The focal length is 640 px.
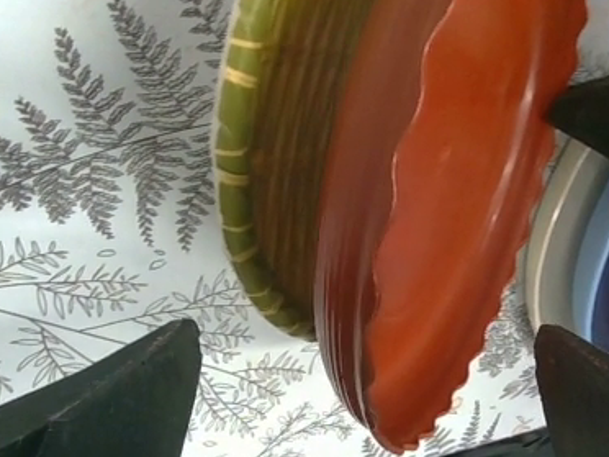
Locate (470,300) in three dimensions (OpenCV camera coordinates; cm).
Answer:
(6.1, 2.6, 23.1)

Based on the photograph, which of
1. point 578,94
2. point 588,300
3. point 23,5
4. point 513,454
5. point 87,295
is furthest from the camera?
point 513,454

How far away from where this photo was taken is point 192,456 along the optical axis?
26.0 centimetres

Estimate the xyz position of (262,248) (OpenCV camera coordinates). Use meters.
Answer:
(-0.010, 0.005, 0.164)

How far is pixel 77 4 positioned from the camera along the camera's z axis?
0.566 ft

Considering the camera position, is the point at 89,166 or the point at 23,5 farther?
the point at 89,166

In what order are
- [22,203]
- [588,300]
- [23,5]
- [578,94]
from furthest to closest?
[588,300]
[578,94]
[22,203]
[23,5]

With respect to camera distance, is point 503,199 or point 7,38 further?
point 503,199

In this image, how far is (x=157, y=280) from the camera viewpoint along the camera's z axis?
0.218 metres

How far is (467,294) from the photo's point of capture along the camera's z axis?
0.230 m

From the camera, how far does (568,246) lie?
0.935 ft

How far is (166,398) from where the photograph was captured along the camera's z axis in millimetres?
128

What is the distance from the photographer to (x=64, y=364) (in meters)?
0.216

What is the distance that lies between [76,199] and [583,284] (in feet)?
0.700

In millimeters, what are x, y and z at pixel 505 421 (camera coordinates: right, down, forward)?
(118, 114, 364)

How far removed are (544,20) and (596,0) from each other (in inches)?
2.07

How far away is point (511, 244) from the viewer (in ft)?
0.779

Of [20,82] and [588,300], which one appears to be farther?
[588,300]

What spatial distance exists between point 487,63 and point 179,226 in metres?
0.116

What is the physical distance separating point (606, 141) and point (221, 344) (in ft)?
0.534

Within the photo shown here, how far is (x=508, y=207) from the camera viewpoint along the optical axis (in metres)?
0.239

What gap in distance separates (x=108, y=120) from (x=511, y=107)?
13.9 cm

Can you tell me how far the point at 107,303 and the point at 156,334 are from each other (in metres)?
0.084
